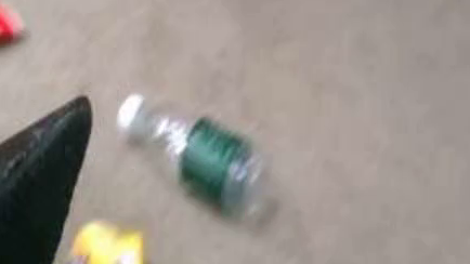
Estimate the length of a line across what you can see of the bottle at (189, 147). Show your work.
Actual size: about 18.2 cm
Opposite edges: (120, 104), (268, 198)
Apparent size = sqrt((268 - 120)^2 + (198 - 104)^2) = 175 px
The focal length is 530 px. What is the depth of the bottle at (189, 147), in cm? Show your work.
Depth = focal length * actual size / apparent size = 530 * 18.2 / 175 = 55.1 cm
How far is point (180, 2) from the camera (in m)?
0.82
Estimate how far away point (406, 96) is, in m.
0.77
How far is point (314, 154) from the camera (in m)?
0.64
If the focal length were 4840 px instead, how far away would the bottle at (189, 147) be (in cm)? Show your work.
Depth = focal length * actual size / apparent size = 4840 * 18.2 / 175 = 503.4 cm
